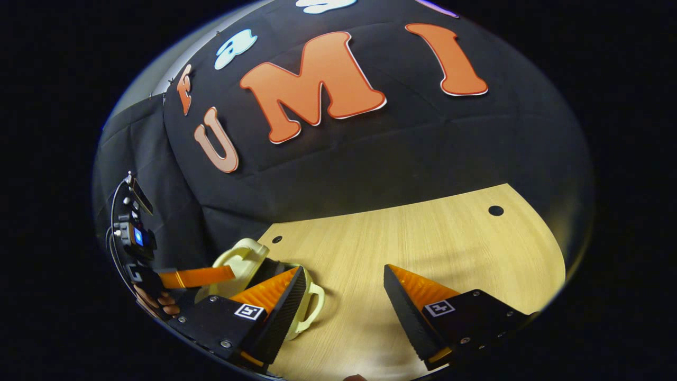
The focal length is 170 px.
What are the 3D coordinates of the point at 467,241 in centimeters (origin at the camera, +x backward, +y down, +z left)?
(-33.4, 13.5, -32.8)

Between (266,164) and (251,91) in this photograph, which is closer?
(251,91)

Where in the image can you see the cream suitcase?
(240, 267)

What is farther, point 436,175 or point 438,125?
point 436,175

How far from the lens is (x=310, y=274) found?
444 millimetres

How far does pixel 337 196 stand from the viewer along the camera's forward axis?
58.8 cm

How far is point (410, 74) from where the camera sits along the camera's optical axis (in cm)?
28.0

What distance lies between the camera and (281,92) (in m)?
0.367

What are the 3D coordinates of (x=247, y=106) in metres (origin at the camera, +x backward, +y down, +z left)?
(-0.411, -0.319, 0.294)

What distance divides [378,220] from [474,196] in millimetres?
362

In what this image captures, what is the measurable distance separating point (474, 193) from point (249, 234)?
1005 millimetres

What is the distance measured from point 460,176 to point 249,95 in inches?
28.47

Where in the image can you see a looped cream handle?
[312, 309]

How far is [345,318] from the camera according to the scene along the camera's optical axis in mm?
282

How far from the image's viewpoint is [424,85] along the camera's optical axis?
28.9 centimetres

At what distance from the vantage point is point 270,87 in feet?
1.176

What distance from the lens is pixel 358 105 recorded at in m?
0.361

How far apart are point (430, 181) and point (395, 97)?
0.300 m

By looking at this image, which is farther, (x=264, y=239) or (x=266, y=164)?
(x=264, y=239)
